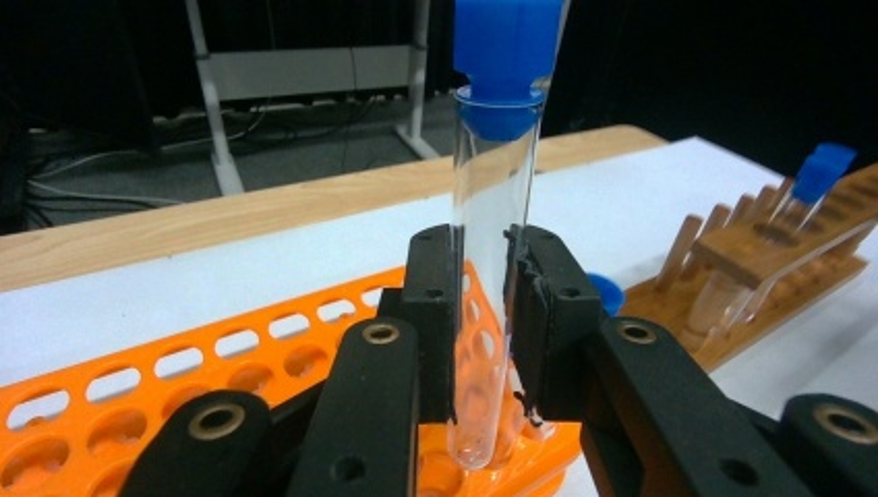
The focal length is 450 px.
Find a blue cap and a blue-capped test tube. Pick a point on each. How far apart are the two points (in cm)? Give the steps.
Blue cap: pixel (827, 162), depth ≈ 21.5 cm
Blue-capped test tube: pixel (504, 27), depth ≈ 5.4 cm
Difference across the image ≈ 18.0 cm
Depth difference = 21.5 - 5.4 = 16.1 cm
Straight-line distance = sqrt(difference across the image^2 + depth difference^2) = sqrt(18.0^2 + 16.1^2) = 24.1 cm
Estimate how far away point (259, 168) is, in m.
1.65
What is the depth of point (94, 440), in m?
0.16
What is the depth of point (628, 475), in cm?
6.1
